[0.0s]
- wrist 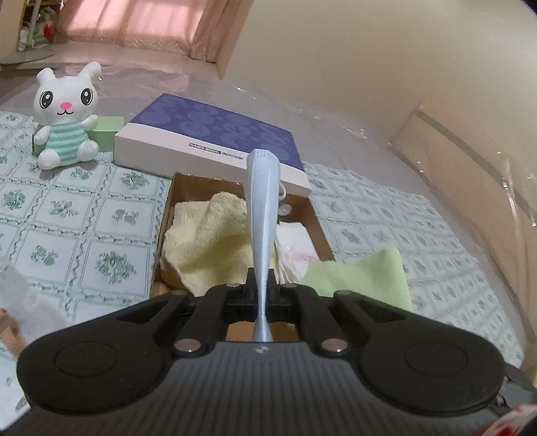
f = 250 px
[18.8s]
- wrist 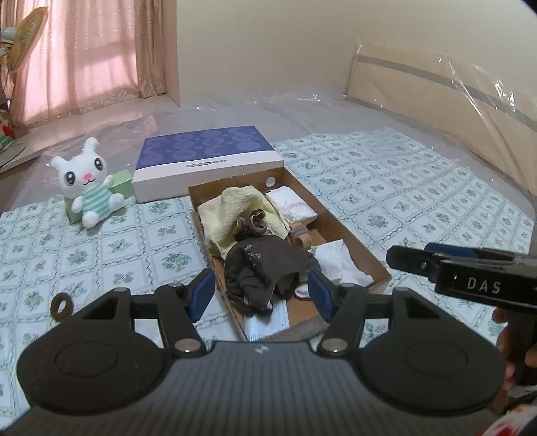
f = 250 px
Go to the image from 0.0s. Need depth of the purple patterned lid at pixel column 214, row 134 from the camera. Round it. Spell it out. forty-seven centimetres
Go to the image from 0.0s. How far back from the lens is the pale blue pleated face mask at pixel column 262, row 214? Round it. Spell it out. fourteen centimetres
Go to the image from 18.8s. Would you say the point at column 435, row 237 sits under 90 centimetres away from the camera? yes
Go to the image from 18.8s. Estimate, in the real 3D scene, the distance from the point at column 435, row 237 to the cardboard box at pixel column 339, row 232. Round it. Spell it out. twenty-six centimetres
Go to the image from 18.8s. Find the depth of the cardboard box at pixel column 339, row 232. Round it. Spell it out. forty centimetres
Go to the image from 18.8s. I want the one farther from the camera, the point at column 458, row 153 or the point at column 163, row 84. the point at column 163, row 84
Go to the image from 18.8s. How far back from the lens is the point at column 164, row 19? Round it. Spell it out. one hundred twenty-one centimetres
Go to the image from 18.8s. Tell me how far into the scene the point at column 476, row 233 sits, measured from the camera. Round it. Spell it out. forty-seven centimetres
